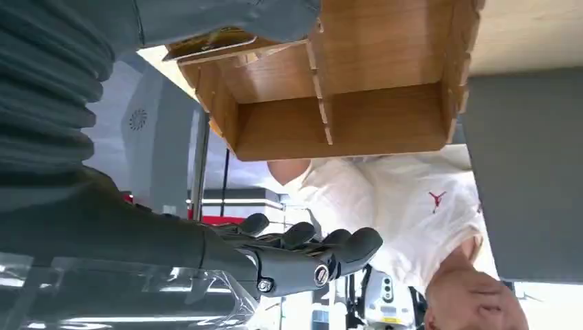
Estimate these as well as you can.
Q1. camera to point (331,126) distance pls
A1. 10.4 inches

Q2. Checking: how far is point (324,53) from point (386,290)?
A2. 68.0 inches

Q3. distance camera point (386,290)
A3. 66.6 inches

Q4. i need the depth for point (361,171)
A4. 27.5 inches

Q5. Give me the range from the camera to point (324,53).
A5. 9.8 inches

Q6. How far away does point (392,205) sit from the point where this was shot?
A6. 26.4 inches

